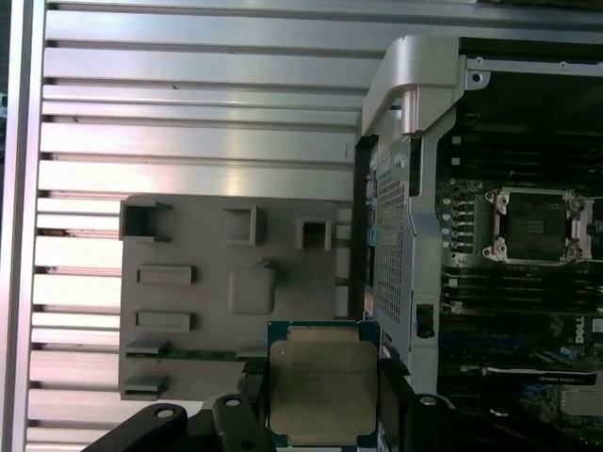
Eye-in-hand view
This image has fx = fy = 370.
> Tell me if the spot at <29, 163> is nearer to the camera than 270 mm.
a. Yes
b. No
b
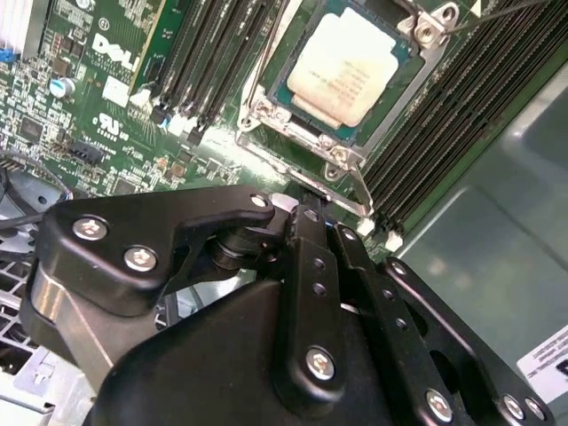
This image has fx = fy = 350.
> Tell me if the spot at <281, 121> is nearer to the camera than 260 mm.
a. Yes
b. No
a
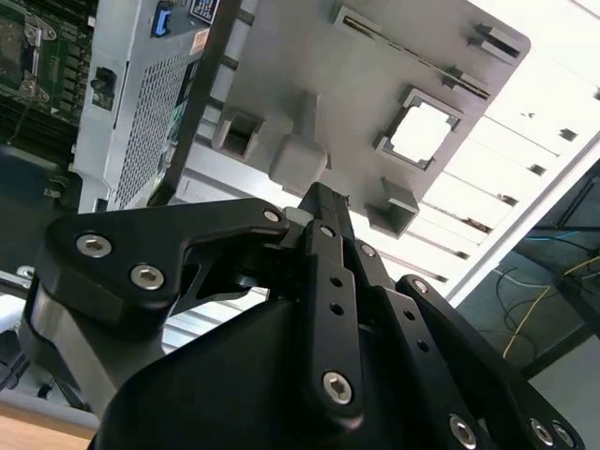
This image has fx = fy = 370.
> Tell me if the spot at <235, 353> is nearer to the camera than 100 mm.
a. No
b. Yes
b
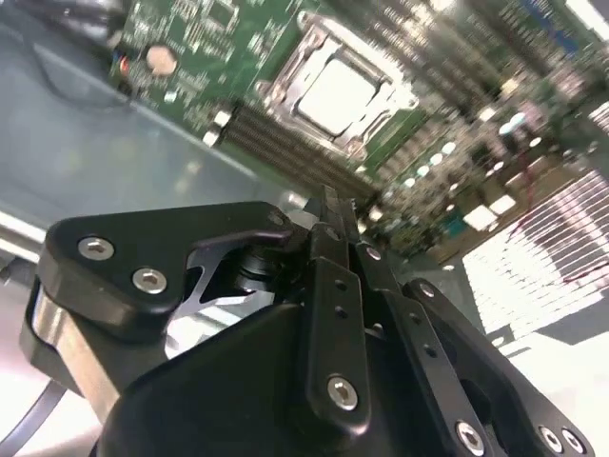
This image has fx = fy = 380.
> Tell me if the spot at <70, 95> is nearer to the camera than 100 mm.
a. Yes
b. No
b
